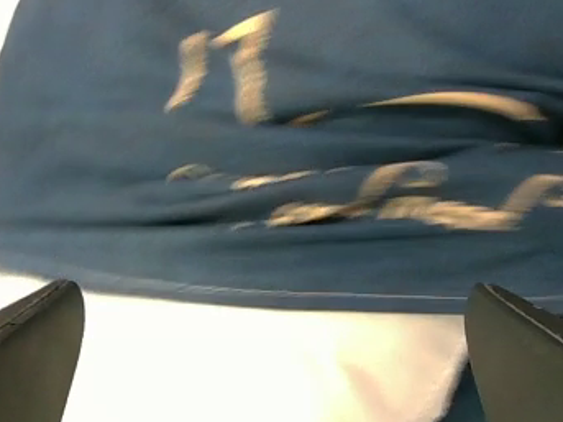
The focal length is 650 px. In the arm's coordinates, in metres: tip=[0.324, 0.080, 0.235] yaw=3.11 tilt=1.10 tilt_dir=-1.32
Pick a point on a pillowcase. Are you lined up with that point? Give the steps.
Pillowcase: pixel (376, 77)
Spot straight below the gripper: (470, 302)
Gap right in the image ≈ 0.016 m (as if seen from straight overhead; perspective puts the point's pixel left of the landing spot)
Gap up in the image ≈ 0.059 m
Image right, in the arm's axes = (cos(yaw), sin(yaw)) = (cos(3.11), sin(3.11)) = (-1.000, 0.032)
Image up, in the arm's axes = (-sin(yaw), cos(yaw)) = (-0.032, -1.000)
Move = gap right × image right + gap up × image up = 0.016 × (-1.000, 0.032) + 0.059 × (-0.032, -1.000) = (-0.018, -0.058) m
New position = tip + move = (0.324, 0.080) + (-0.018, -0.058) = (0.306, 0.022) m
Distance to move = √((-0.018)² + (-0.058)²) = 0.061 m
Lined up (within 0.02 m)? 0.061 ≥ 0.02, so no
